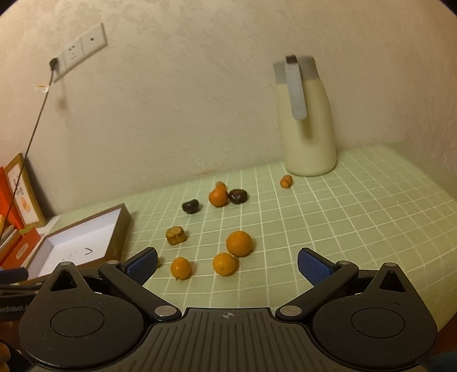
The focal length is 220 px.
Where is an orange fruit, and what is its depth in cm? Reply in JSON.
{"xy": [238, 243], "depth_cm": 30.3}
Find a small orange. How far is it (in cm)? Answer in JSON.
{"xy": [181, 269], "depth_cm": 29.4}
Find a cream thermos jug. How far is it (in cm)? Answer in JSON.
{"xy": [296, 78], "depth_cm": 32.9}
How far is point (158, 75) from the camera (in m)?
0.480
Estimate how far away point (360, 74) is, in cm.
42.9
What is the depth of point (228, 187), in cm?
51.2
